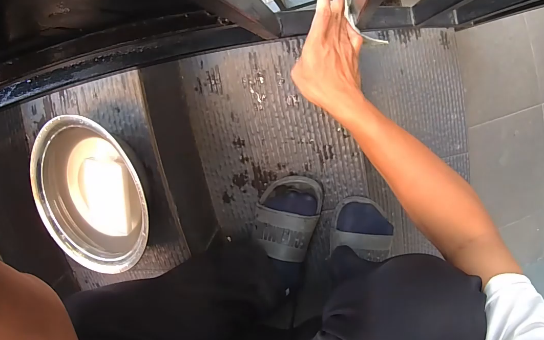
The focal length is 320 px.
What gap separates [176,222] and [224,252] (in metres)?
0.095

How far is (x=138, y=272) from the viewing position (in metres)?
0.505

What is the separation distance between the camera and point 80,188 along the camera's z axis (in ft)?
1.392

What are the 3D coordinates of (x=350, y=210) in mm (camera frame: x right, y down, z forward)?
(140, 74, 554)

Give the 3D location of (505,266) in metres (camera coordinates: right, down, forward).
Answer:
(0.223, 0.101, 0.236)

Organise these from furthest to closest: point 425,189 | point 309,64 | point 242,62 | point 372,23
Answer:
1. point 242,62
2. point 372,23
3. point 309,64
4. point 425,189

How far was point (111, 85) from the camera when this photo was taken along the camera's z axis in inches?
16.34

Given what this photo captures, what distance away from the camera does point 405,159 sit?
323 millimetres

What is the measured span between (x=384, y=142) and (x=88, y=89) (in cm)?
43.2

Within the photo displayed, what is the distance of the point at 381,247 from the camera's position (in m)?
0.544

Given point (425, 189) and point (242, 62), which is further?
point (242, 62)

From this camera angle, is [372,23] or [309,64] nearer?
[309,64]

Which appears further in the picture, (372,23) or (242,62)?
(242,62)

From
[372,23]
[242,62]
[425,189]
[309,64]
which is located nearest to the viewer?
[425,189]

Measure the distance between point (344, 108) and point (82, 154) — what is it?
0.381m

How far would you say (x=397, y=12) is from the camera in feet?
1.466

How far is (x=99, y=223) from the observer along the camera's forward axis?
42.3 cm

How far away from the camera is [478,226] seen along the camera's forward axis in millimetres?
283

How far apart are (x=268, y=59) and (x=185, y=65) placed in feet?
0.520

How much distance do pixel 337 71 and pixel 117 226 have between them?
366mm

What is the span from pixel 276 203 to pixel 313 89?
25.1 centimetres

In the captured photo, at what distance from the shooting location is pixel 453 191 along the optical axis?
301mm

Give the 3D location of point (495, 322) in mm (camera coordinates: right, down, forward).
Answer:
(176, 130, 187)
